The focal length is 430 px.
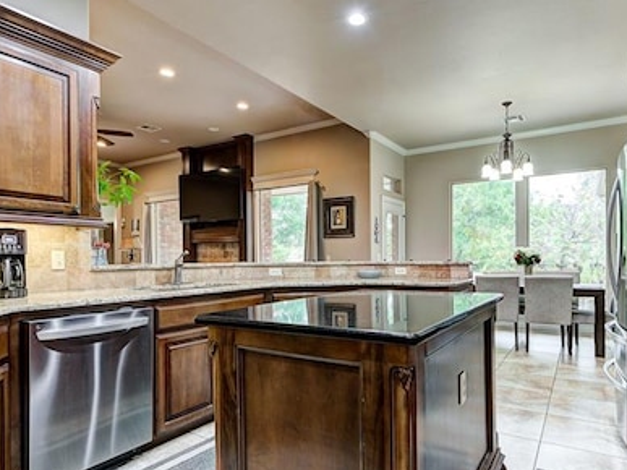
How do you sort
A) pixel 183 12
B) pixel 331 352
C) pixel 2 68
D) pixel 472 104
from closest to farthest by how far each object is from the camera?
pixel 331 352 < pixel 2 68 < pixel 183 12 < pixel 472 104

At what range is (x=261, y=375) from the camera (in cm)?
135

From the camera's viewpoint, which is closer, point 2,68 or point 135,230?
point 2,68

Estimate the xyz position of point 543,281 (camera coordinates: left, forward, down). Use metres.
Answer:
(-2.45, 4.47, 0.50)

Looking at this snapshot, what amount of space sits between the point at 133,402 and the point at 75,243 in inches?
41.3

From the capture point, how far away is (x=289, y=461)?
1282 mm

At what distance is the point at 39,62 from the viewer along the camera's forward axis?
243 cm

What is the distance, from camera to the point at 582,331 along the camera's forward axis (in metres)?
5.86

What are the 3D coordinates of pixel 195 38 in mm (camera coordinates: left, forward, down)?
(961, 3778, -1601)

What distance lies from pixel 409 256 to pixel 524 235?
1804mm

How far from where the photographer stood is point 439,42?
3.74 meters

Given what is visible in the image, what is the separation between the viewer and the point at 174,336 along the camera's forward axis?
8.37 ft

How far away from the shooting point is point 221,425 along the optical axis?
1.42m

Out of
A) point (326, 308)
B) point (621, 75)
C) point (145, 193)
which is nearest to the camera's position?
point (326, 308)

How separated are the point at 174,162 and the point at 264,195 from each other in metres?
2.28

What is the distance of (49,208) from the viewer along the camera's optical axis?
7.95 ft

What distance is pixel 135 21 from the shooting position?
3.72 metres

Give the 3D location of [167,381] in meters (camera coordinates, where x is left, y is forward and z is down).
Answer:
(0.85, 2.52, 0.87)

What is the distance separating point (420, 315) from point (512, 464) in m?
1.40

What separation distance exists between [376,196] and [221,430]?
201 inches

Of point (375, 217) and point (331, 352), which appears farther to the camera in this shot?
point (375, 217)

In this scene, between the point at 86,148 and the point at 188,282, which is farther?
the point at 188,282

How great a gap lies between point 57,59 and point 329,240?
14.4 ft
